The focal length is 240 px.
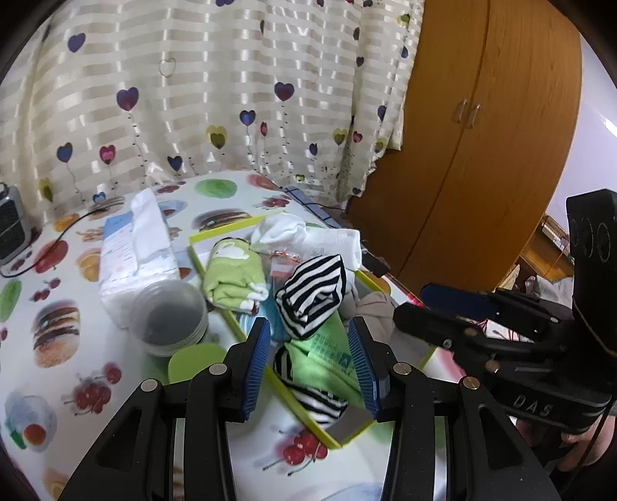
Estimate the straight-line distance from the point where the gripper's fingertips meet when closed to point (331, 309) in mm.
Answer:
59

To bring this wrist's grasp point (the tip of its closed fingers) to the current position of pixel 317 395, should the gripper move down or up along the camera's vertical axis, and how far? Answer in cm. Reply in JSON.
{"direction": "down", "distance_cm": 6.6}

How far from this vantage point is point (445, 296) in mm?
152

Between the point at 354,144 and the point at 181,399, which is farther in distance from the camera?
the point at 354,144

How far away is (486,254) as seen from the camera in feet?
2.33

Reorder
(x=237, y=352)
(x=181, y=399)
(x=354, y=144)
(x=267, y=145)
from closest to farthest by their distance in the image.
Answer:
1. (x=181, y=399)
2. (x=237, y=352)
3. (x=267, y=145)
4. (x=354, y=144)

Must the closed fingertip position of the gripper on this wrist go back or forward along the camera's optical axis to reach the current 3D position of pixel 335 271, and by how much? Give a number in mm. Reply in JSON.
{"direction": "forward", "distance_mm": 63}

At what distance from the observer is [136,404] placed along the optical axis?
0.05m

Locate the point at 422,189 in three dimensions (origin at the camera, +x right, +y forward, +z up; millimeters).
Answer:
(457, 840, 288)

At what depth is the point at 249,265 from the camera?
0.23m

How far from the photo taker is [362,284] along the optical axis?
0.28m

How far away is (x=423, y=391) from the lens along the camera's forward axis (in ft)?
0.20

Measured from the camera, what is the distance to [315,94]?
646 mm

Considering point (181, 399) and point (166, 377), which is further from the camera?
point (166, 377)

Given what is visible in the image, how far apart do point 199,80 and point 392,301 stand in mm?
639

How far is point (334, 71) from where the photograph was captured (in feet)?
2.00

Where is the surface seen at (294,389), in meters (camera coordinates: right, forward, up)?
(-0.010, 0.160, -0.096)

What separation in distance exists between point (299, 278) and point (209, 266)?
94 mm

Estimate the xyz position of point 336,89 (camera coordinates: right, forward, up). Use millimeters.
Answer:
(99, 671, 603)

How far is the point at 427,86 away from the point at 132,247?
1.02m

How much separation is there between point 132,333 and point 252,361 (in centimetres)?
12.7

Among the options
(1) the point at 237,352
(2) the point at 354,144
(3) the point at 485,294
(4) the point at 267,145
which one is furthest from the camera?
(2) the point at 354,144

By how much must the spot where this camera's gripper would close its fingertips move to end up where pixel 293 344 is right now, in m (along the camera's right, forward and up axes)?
(-0.012, 0.059, -0.034)

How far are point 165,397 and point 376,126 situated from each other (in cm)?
95.4

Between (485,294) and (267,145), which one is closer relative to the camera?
(485,294)

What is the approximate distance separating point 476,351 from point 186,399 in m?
0.12

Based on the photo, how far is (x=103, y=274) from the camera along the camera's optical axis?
0.546 ft
